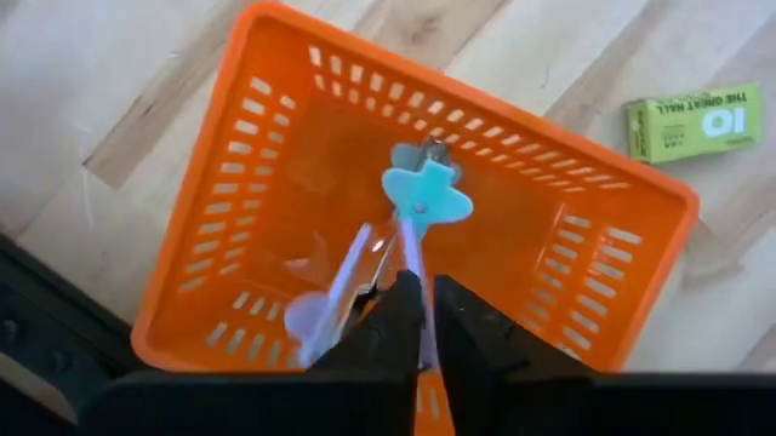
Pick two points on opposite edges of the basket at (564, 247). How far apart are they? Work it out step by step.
Real size ~ 16.9 cm
Edges: (186, 175), (640, 326)
Size in pixels = sqrt((640 - 186)**2 + (326 - 175)**2) = 478 px
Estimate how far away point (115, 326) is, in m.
0.192
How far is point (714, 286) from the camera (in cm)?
25.8
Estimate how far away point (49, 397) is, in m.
0.193
